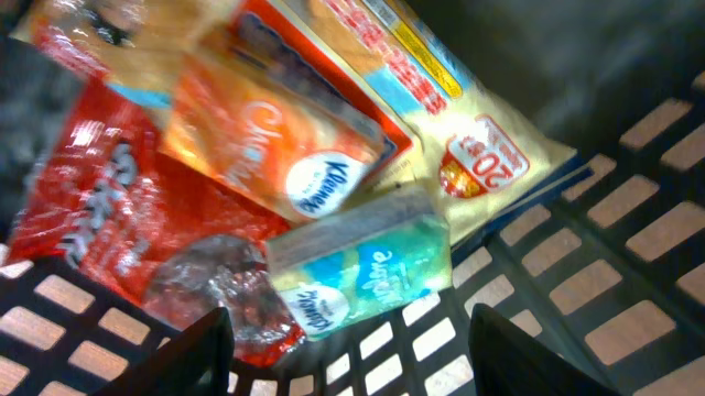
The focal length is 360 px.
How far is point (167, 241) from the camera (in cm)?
17.6
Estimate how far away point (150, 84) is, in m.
0.138
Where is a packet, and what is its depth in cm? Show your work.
Pixel: (358, 263)
Edge pixels: (281, 294), (447, 228)
Span in the image = sqrt((447 - 281)^2 + (294 - 228)^2) = 179 px
Physical span ≈ 6.9 cm
Depth = focal length * physical span / span in the image = 360 * 6.9 / 179 = 13.9 cm
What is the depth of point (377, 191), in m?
0.151
